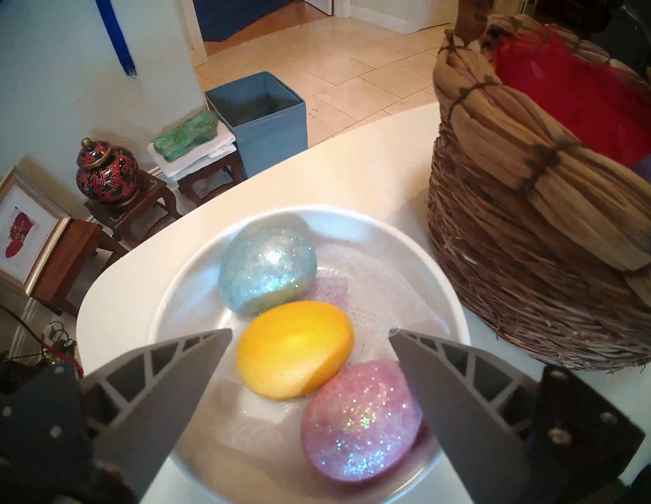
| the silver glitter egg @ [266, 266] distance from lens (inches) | 5 |
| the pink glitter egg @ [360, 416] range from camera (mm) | 95 |
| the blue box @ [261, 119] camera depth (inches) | 41 |
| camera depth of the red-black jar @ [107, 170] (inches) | 30 |
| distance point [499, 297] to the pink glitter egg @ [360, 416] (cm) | 9 |
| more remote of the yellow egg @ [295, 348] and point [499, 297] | point [499, 297] |
